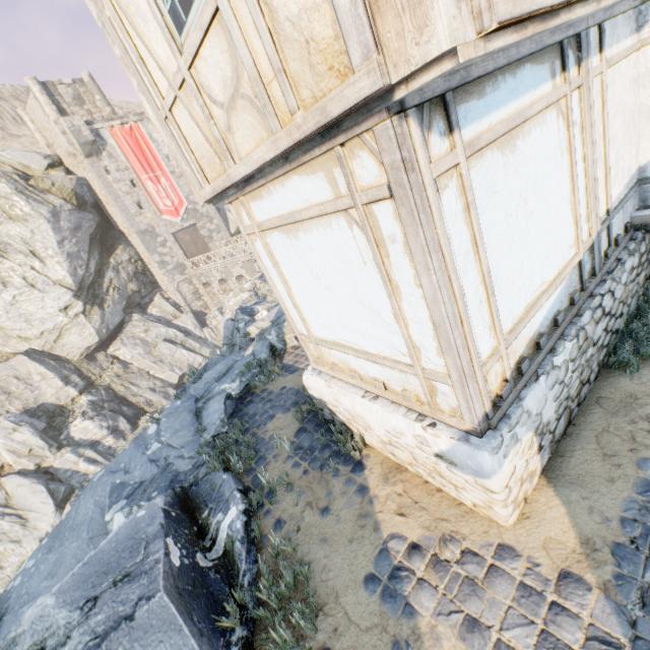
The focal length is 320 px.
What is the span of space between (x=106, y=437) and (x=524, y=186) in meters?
28.0

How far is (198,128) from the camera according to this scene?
3.39 meters

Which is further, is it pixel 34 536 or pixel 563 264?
pixel 34 536

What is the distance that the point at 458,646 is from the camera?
9.01ft

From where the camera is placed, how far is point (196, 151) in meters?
3.80

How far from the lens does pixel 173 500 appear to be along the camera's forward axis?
4660 millimetres

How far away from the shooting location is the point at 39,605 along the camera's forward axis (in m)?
2.91

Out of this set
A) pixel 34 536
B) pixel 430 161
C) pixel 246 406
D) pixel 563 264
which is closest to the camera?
pixel 430 161

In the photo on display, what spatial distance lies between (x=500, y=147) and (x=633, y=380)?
355 centimetres

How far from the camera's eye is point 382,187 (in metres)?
2.33

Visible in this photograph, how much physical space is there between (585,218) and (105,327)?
102ft

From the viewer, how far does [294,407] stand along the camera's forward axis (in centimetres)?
655

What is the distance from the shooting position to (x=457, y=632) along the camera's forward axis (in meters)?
2.82

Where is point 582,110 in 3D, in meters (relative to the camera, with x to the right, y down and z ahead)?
(2.80, -2.33, 3.53)

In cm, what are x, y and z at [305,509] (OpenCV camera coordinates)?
(-27, 253, 446)

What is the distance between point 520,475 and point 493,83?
357cm

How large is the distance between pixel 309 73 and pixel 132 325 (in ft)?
104

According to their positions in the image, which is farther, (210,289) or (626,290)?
(210,289)

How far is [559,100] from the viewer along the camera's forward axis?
315cm

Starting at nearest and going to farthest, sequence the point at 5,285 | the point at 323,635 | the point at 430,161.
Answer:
the point at 430,161 → the point at 323,635 → the point at 5,285

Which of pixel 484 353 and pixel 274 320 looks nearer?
pixel 484 353

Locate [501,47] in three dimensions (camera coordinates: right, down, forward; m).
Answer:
(0.91, -1.44, 1.68)

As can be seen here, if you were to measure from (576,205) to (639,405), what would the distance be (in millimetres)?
2458
